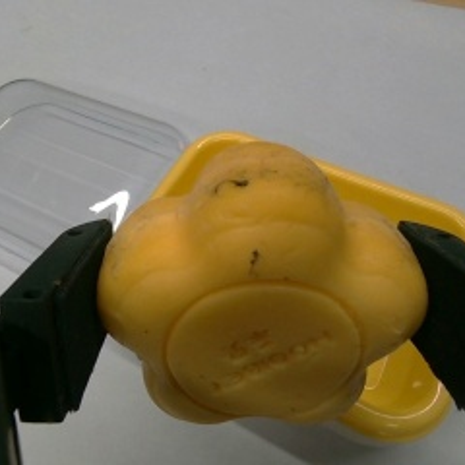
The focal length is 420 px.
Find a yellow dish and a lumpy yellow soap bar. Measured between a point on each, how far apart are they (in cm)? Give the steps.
Yellow dish: at (400, 409), depth ≈ 13.2 cm
Lumpy yellow soap bar: at (260, 287), depth ≈ 6.7 cm
Offset across the image ≈ 6.9 cm
Depth offset = 13.2 - 6.7 = 6.5 cm
Straight-line distance = √(offset across the image² + depth offset²) = √(6.9² + 6.5²) = 9.5 cm
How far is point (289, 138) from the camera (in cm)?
23.7
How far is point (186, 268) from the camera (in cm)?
6.9
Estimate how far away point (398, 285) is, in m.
0.074
